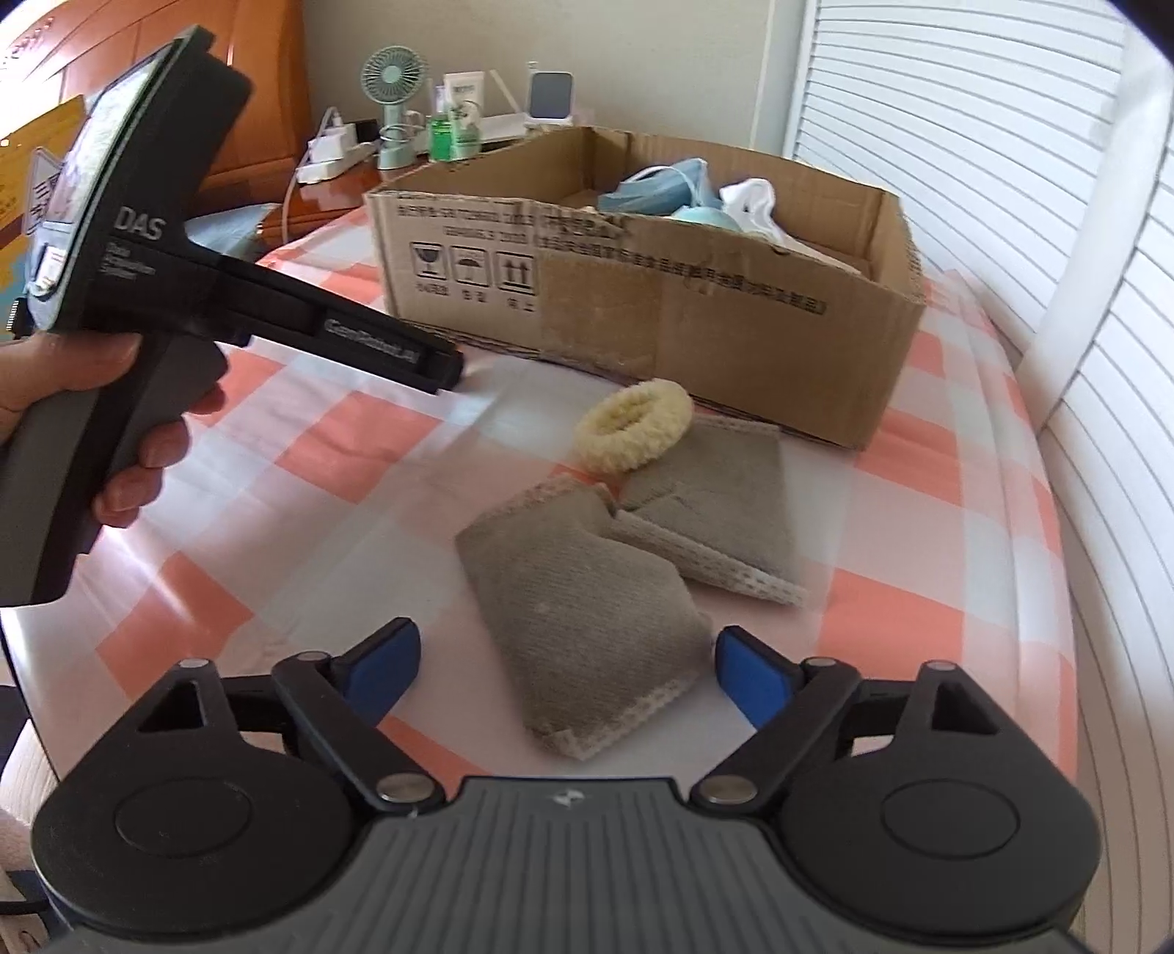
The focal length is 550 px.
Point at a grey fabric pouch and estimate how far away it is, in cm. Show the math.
Pixel: (596, 627)
Edge pixels: (503, 656), (660, 557)
Span in pixels = √((660 − 503)² + (656 − 557)²) = 186 px
Real span ≈ 5.3 cm
Depth = focal length × real span ÷ span in pixels = 550 × 5.3 ÷ 186 = 15.7 cm
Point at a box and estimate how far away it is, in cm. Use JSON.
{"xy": [491, 253], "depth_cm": 22.0}
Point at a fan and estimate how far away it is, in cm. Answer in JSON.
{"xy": [393, 74], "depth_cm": 61.0}
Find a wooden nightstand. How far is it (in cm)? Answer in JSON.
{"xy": [320, 203], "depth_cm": 61.2}
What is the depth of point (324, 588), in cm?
16.8
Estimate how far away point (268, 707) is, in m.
0.08
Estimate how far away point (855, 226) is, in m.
0.33
